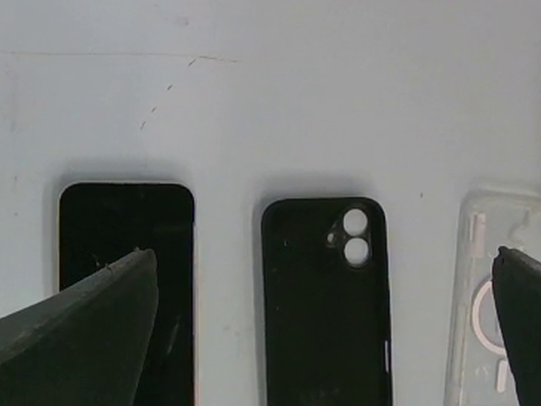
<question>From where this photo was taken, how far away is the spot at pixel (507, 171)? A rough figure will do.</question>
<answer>38 centimetres.</answer>
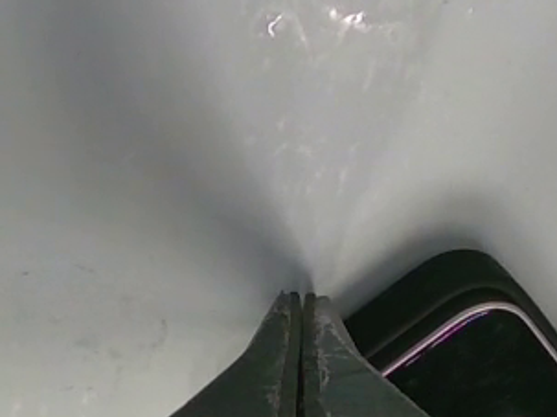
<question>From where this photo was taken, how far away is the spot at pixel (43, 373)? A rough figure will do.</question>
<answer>14 centimetres.</answer>
